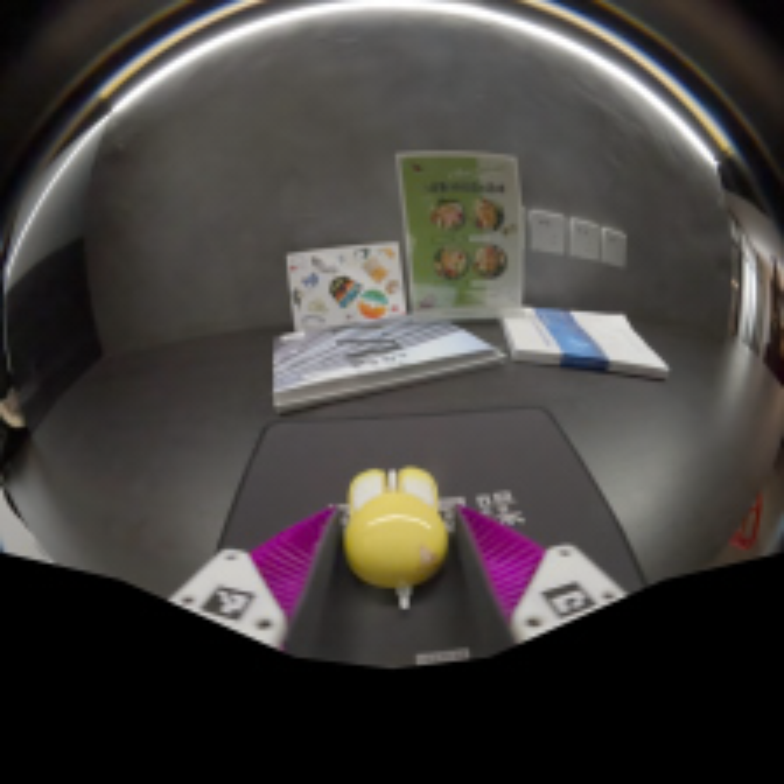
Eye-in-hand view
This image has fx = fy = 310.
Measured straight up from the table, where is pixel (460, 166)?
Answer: 29.5 centimeters
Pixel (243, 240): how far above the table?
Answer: 19.4 centimeters
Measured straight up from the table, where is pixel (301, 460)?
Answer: 0.0 centimeters
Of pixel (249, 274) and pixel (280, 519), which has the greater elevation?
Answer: Pixel (249, 274)
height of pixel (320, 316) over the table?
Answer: 2.8 centimeters
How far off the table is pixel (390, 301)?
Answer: 4.0 centimeters
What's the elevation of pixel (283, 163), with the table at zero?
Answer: 34.2 centimeters
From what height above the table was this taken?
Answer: 18.5 centimeters
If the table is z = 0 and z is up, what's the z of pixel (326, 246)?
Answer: 15.3 centimeters
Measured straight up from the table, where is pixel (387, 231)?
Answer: 17.4 centimeters
